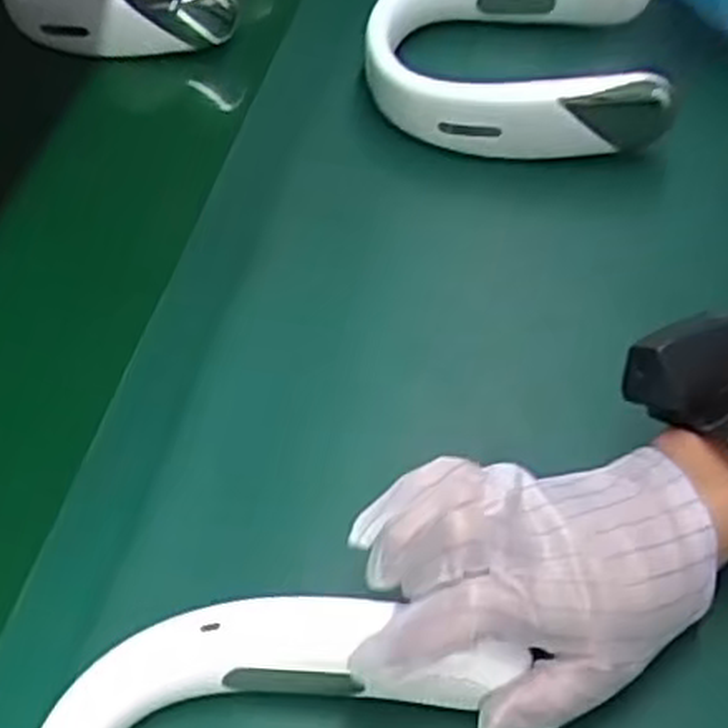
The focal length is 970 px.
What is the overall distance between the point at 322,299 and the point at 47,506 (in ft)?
3.176

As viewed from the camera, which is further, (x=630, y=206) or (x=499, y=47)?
(x=499, y=47)

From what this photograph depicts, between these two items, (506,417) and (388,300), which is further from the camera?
(506,417)

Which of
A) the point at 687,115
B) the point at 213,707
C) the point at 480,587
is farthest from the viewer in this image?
the point at 687,115

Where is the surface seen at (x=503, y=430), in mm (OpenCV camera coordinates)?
(108, 52, 758)

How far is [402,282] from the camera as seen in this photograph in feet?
2.219

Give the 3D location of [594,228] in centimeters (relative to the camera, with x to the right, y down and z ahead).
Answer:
(16.2, -9.6, 68.8)

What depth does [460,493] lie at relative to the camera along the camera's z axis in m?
0.395

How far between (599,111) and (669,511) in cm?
32.2

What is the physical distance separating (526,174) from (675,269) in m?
0.143

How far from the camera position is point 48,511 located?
146.5 centimetres

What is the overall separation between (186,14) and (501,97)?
0.283 meters

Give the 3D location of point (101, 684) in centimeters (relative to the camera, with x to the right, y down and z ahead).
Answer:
(-10.6, 13.0, 38.9)

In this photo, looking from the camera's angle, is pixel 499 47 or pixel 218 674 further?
pixel 499 47

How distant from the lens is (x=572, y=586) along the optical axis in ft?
1.269

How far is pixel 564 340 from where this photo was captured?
733 mm

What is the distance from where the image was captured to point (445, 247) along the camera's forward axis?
2.245 ft

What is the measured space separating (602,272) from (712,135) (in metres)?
0.118

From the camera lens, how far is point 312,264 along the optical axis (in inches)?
25.35

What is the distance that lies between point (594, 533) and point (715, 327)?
11.6 cm

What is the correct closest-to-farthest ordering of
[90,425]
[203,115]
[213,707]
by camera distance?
[213,707], [203,115], [90,425]

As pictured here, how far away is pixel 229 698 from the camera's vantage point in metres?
0.417

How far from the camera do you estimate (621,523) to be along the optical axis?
0.416 meters
